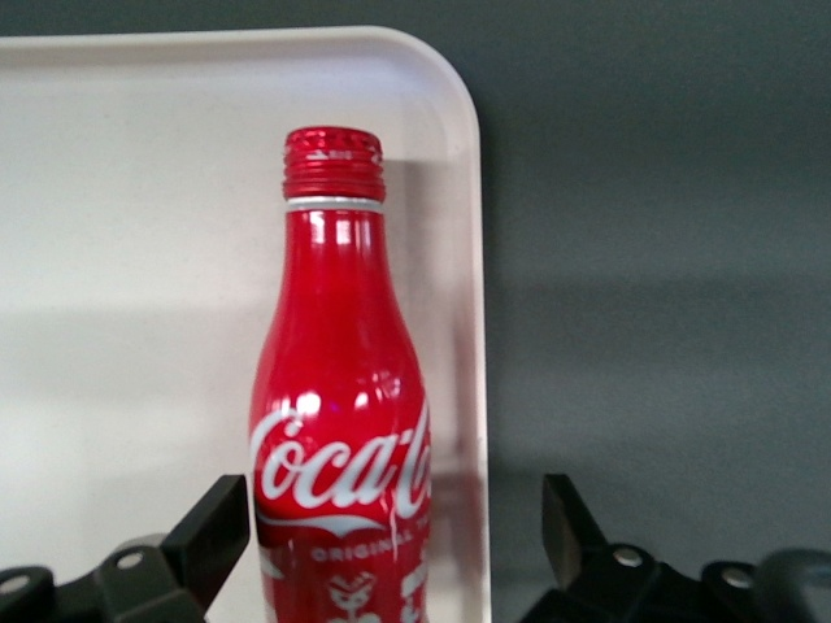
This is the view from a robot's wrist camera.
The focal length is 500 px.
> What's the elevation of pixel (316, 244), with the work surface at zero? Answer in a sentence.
Pixel (316, 244) is 4.1 cm above the work surface.
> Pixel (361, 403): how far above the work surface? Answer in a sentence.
Pixel (361, 403) is 5.1 cm above the work surface.
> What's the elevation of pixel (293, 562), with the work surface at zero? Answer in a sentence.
Relative to the work surface, the height of pixel (293, 562) is 5.3 cm.
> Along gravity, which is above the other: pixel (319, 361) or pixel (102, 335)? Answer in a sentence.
The one that's higher is pixel (319, 361).
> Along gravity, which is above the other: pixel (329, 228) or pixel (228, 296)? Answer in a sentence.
Of pixel (329, 228) and pixel (228, 296), pixel (329, 228) is higher.
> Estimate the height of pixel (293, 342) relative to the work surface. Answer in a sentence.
Measured up from the work surface, pixel (293, 342) is at 4.5 cm.
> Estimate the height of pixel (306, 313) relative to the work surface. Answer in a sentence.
Measured up from the work surface, pixel (306, 313) is at 4.4 cm.
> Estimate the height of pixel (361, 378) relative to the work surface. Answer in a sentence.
Relative to the work surface, the height of pixel (361, 378) is 4.9 cm.
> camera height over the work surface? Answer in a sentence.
The camera is 17.7 cm above the work surface.
